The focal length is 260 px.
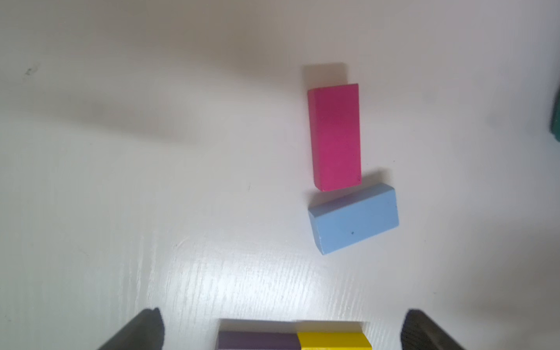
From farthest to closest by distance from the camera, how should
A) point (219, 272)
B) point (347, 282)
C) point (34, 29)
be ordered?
point (347, 282) > point (219, 272) > point (34, 29)

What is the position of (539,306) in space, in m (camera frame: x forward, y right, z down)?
(0.264, 0.266, 0.126)

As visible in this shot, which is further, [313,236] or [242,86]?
[313,236]

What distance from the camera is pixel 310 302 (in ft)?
0.662

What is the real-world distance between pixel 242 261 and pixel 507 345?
0.297 meters

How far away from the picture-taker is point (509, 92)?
0.200 metres

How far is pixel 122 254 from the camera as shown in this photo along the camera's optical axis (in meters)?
0.164

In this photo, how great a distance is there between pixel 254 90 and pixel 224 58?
0.079 feet

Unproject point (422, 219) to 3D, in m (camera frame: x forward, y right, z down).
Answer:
(0.208, 0.114, 0.034)

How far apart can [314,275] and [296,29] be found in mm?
159

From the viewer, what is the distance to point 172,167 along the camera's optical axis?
159 mm

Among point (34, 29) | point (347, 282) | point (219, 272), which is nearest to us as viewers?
point (34, 29)

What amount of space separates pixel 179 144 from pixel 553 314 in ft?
1.313

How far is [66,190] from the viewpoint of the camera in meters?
0.150

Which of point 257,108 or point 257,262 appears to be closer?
point 257,108

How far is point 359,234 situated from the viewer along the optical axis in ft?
0.596

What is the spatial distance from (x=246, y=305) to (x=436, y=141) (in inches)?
7.13

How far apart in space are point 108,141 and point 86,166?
0.018 metres

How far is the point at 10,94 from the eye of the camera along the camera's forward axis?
13.5cm

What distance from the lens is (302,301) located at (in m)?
0.200

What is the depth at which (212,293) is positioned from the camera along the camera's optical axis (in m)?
0.182

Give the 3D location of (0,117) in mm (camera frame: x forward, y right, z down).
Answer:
(136, -143, -28)

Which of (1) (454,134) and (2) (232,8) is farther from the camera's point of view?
(1) (454,134)
